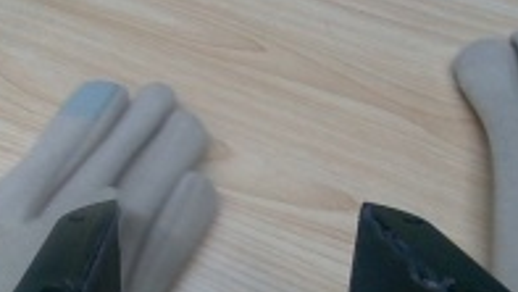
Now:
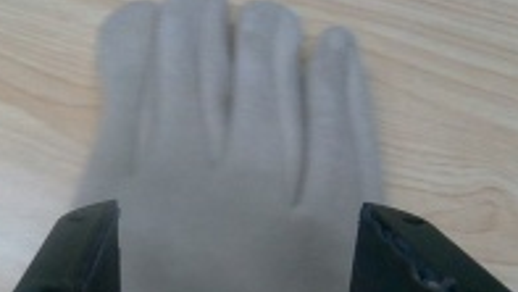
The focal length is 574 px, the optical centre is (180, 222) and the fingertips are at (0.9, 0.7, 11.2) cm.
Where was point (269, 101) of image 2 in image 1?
out of view
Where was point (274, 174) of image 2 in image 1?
out of view
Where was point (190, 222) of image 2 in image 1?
out of view
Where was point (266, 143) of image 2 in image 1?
out of view
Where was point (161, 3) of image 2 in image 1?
[509, 42]
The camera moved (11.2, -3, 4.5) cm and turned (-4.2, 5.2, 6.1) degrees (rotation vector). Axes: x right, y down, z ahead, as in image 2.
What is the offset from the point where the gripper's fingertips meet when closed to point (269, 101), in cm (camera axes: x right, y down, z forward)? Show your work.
In image 1: out of view, so can't triangulate
Depth by eye ~ 16.7 cm
Right of the camera = (x - centre x) * depth / focal length = (269 - 180) * 16.7 / 574 = 2.6 cm
Down from the camera = (y - centre y) * depth / focal length = (101 - 222) * 16.7 / 574 = -3.5 cm
From the fingertips = (right, down, depth) - fingertips = (2.6, -3.5, 16.7) - (0.9, 0.7, 11.2) = (1.7, -4.2, 5.5) cm
Is that point where the fingertips would close? no
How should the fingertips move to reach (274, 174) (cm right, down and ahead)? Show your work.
In image 1: out of view, so can't triangulate
Depth by eye ~ 14.1 cm
Right of the camera = (x - centre x) * depth / focal length = (274 - 180) * 14.1 / 574 = 2.3 cm
Down from the camera = (y - centre y) * depth / focal length = (174 - 222) * 14.1 / 574 = -1.2 cm
From the fingertips = (right, down, depth) - fingertips = (2.3, -1.2, 14.1) - (0.9, 0.7, 11.2) = (1.4, -1.9, 2.9) cm
Is that point where the fingertips would close? no
